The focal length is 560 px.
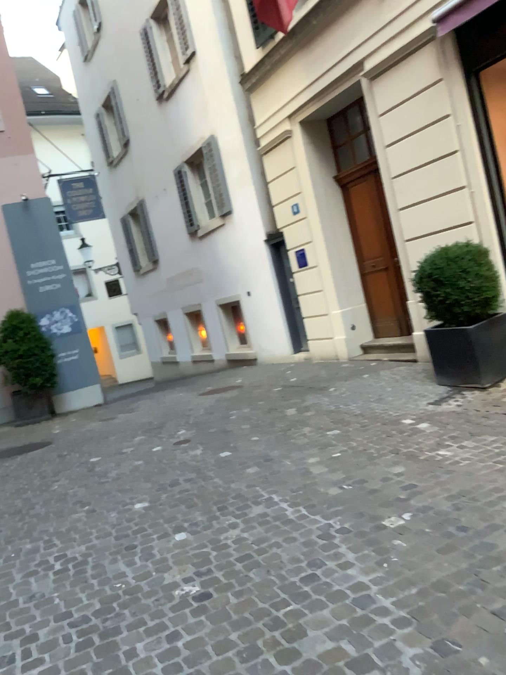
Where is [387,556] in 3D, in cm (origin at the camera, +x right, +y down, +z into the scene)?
(63, 105, 262)

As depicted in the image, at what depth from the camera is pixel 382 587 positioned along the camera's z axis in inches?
93.0

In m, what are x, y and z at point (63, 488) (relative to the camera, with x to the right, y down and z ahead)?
(-1.56, 1.30, 4.66)

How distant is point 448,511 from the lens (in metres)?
2.99

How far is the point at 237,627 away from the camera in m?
2.25

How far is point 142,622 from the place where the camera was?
2420 mm

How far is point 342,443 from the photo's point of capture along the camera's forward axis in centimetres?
454

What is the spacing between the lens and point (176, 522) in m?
3.43

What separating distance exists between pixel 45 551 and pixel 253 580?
1459mm

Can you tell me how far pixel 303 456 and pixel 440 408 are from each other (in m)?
1.42

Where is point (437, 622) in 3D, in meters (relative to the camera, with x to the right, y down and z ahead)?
(0.69, 1.08, 2.09)

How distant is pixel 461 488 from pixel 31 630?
2.36m

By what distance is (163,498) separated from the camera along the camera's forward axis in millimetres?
3906

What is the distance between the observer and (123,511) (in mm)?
3785

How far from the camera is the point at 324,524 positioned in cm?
306
